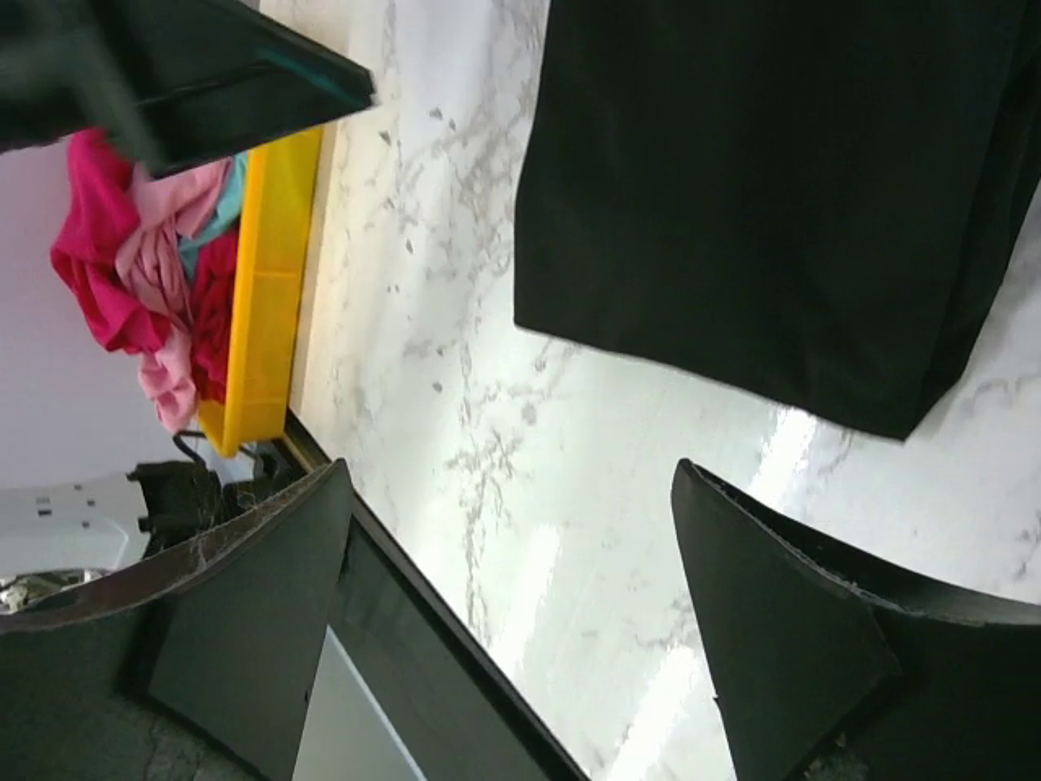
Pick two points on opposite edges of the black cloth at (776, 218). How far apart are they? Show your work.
Physical span: about 20.6 cm
Opposite edges: (516, 218), (1022, 218)
Apparent span = 1022 - 516 = 506 px
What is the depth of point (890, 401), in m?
0.216
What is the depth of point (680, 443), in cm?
30.2
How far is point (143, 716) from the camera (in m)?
0.067
